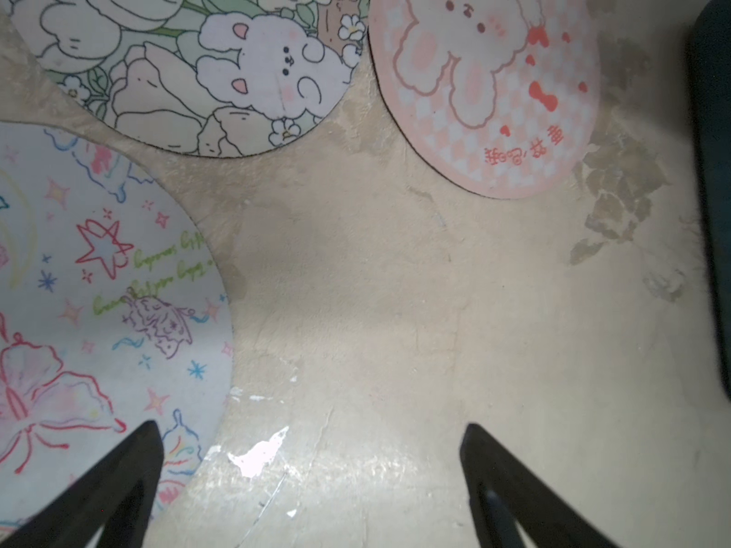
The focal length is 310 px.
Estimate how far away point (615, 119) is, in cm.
22.1
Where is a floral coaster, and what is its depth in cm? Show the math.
Pixel: (216, 78)
Endpoints: (52, 78), (351, 78)
Size in pixels = 351 - 52 = 299 px
Physical size ≈ 13.9 cm
Depth = focal length · physical size / size in pixels = 310 · 13.9 / 299 = 14.4 cm
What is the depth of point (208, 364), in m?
0.146
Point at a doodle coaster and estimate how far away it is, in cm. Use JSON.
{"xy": [487, 69], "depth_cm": 19.0}
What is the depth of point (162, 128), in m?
0.143
